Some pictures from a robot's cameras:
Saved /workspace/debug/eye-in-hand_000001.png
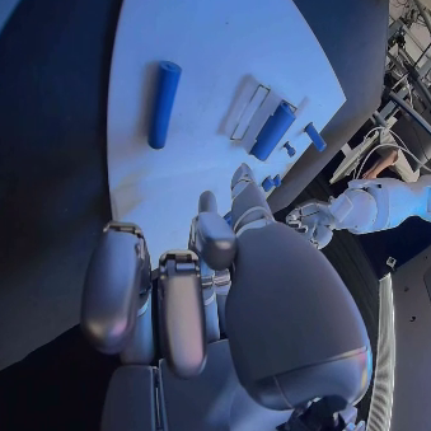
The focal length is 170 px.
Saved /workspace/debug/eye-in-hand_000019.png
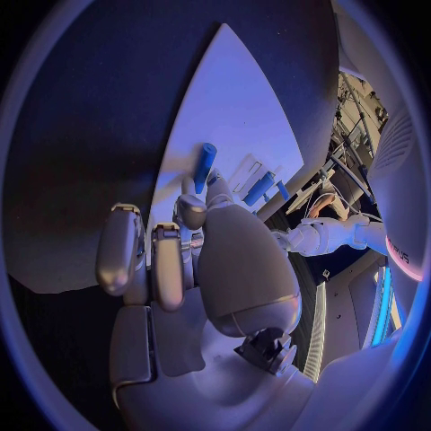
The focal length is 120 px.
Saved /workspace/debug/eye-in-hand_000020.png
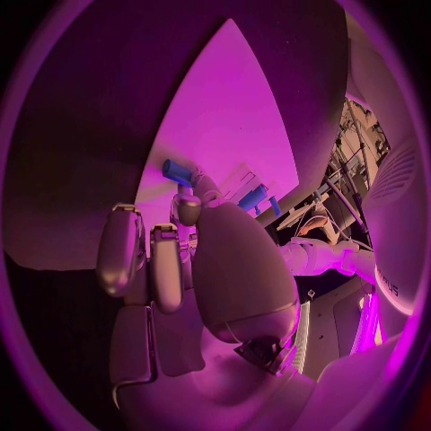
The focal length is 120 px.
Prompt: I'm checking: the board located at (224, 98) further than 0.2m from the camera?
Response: No

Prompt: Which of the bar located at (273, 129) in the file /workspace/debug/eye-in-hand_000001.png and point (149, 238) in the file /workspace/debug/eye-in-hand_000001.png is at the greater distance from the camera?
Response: Point (149, 238) in the file /workspace/debug/eye-in-hand_000001.png

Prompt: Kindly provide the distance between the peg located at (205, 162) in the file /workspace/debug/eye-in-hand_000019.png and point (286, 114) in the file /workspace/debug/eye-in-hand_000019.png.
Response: About 0.127m

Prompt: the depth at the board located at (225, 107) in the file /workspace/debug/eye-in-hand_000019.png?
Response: About 0.089m

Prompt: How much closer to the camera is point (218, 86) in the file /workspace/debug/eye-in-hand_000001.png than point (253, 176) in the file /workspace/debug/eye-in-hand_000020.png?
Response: 0.031m

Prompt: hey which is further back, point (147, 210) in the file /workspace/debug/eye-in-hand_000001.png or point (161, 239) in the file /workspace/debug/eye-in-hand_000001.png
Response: Point (161, 239) in the file /workspace/debug/eye-in-hand_000001.png

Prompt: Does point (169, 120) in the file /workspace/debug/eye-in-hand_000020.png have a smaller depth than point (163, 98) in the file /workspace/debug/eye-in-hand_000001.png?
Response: Yes

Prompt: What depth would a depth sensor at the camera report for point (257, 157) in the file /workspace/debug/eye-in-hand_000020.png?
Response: About 0.150m

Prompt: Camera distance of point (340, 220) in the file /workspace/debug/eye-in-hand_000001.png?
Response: About 0.317m

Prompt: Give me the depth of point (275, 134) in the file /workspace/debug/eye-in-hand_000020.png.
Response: About 0.125m

